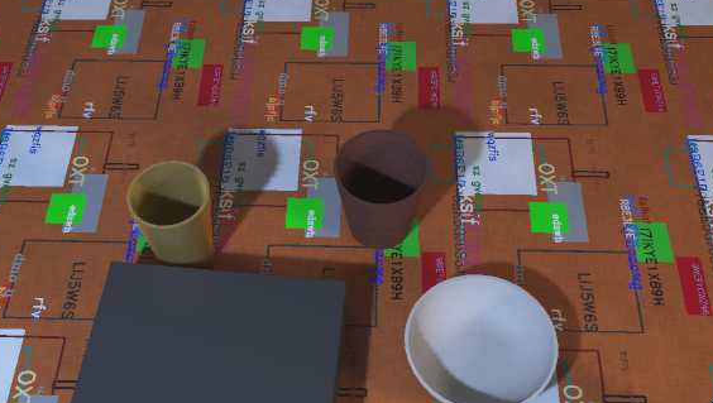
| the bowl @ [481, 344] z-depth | 79.3 cm. |
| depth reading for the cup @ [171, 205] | 82.0 cm. |
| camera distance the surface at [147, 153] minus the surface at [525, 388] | 15.9 cm. |
